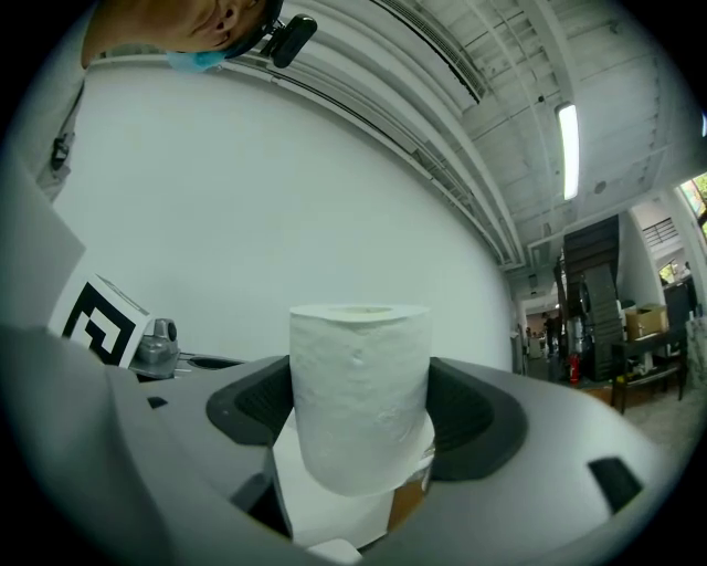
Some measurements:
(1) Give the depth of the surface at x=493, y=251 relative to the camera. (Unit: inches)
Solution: 93.2 in
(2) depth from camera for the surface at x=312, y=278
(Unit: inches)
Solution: 21.5 in
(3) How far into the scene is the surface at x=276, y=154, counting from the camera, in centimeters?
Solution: 56.2 cm
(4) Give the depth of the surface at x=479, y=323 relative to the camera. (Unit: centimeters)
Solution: 135.6 cm
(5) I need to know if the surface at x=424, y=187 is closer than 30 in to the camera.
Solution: no
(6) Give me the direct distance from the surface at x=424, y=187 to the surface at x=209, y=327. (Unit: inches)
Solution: 64.5 in
